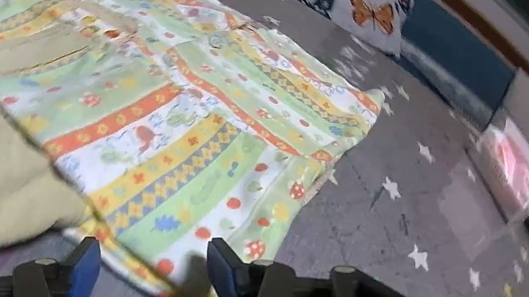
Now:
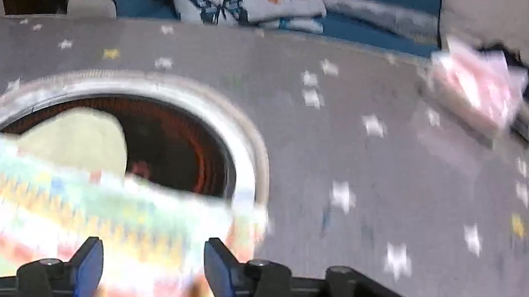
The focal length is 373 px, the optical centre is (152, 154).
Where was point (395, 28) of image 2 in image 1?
[452, 100]
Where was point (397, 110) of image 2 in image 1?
[446, 153]
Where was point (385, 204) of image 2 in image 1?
[420, 213]
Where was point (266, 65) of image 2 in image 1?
[354, 64]
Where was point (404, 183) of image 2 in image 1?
[437, 206]
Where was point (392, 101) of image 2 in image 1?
[443, 144]
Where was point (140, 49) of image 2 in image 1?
[252, 0]
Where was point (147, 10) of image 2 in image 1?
out of view
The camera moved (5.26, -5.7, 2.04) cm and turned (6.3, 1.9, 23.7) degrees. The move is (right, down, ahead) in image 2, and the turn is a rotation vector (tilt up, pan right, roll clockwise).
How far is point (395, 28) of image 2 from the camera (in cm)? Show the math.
In image 1: (452, 100)
Lens distortion: too large to triangulate
Depth: about 146.0 cm
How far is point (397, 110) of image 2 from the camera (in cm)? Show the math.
In image 1: (446, 153)
Lens distortion: too large to triangulate
Depth: about 35.4 cm
